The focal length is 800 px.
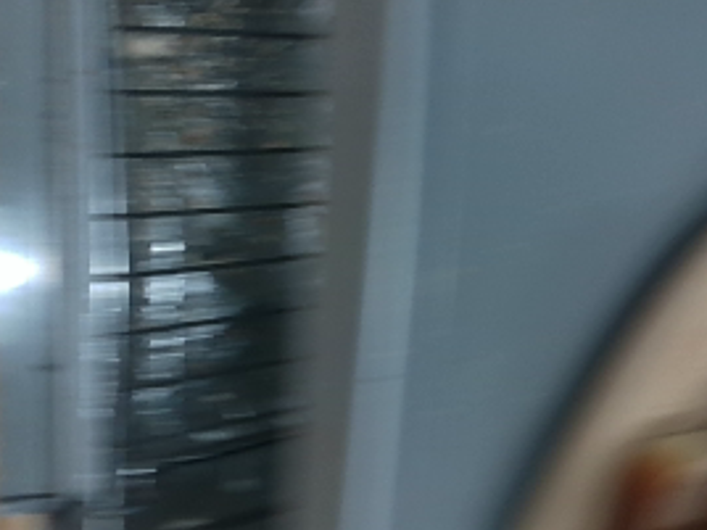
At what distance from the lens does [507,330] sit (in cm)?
17.9

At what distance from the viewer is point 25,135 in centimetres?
28.5

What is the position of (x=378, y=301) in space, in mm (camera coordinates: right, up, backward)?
(5, -7, -162)

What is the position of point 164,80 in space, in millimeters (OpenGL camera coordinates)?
(-67, 66, -291)

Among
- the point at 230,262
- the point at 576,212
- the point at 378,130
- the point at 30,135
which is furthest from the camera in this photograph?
the point at 230,262

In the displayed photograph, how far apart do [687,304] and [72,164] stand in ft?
0.669

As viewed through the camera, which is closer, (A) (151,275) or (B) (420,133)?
(B) (420,133)

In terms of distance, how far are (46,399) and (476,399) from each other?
0.191 meters

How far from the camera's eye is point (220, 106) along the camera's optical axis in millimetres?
309

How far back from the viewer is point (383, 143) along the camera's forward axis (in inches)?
6.16

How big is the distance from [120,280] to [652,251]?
0.606 ft

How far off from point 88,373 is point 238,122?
0.356ft

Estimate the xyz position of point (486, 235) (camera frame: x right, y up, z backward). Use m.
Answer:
(0.028, 0.006, -0.171)

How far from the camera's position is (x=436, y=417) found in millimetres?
174

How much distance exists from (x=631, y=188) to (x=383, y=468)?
8.7 centimetres

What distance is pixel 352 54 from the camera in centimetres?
15.9

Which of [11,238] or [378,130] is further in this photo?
[11,238]

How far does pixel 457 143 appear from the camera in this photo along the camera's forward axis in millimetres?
162

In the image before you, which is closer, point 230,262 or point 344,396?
point 344,396

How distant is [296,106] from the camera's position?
0.328m

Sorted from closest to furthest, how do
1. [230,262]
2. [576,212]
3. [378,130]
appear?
[378,130], [576,212], [230,262]

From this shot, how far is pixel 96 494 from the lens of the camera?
0.990 ft
